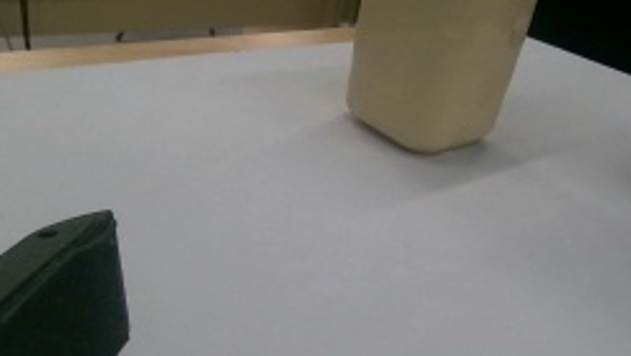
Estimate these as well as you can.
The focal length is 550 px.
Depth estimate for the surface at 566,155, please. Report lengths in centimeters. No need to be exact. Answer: 38
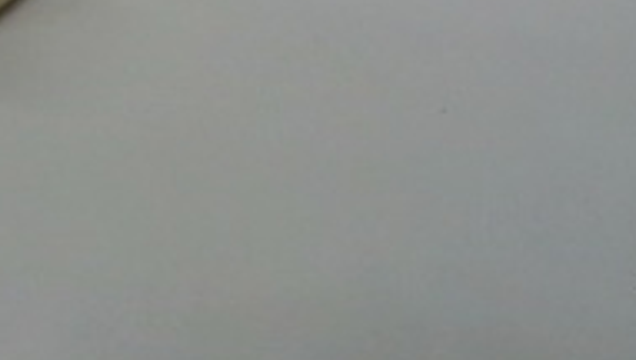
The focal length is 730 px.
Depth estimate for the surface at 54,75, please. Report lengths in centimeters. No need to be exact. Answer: 29
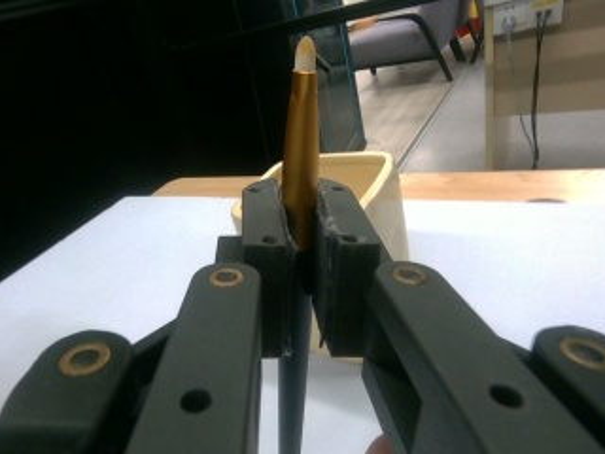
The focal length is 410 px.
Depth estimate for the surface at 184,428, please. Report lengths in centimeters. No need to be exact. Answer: 4
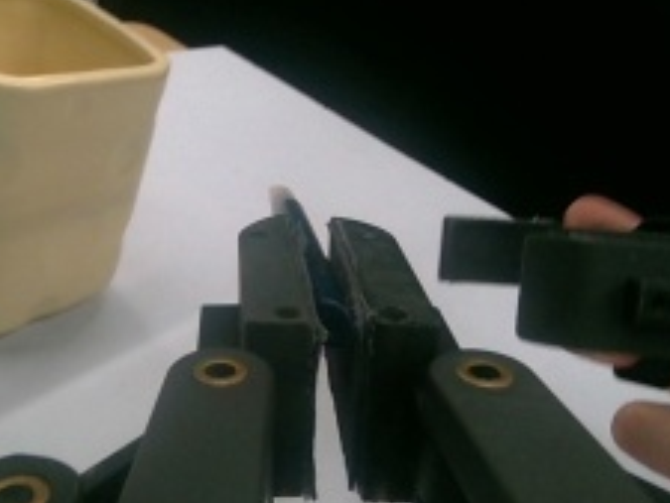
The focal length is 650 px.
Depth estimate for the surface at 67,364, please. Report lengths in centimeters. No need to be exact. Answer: 24
